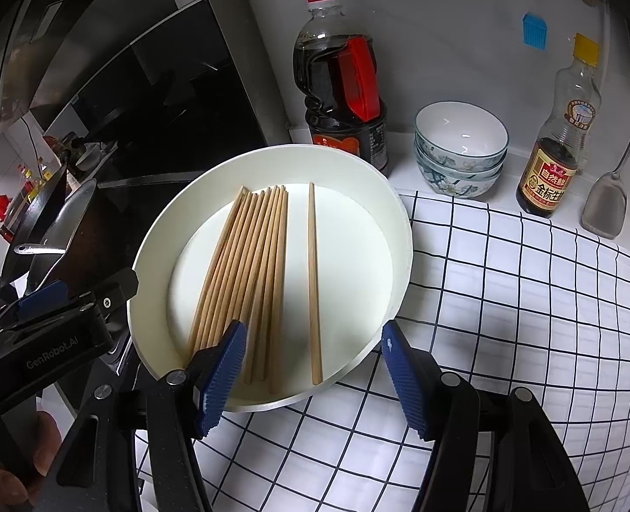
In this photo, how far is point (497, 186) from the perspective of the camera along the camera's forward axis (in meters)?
0.31

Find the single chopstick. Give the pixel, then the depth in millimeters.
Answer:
(313, 281), 258 millimeters

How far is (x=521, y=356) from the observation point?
192 mm

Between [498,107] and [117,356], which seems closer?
[498,107]

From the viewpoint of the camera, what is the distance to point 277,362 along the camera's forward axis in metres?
0.22

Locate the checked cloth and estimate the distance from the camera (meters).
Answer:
(506, 316), 0.218 meters

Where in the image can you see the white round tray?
[401,247]

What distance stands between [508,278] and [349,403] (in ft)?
0.70

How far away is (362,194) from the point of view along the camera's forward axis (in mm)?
284

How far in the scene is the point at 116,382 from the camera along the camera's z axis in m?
0.26

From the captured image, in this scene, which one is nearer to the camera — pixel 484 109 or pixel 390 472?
pixel 390 472

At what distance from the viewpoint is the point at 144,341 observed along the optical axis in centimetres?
20.8

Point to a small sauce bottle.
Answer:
[560,143]

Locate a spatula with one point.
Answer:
(606, 208)

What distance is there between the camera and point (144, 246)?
265mm

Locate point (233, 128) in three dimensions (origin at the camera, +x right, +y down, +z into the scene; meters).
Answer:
(-0.123, -0.195, 0.358)

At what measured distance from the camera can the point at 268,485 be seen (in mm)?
174

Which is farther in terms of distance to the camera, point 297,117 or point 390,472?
point 297,117

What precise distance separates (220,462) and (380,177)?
32.2cm

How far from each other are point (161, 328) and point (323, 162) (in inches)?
10.37

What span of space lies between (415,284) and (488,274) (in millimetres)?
88

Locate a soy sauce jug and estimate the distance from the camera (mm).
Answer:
(343,87), 243 mm

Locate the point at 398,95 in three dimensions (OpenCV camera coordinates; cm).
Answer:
(11.7, -22.6, 31.1)
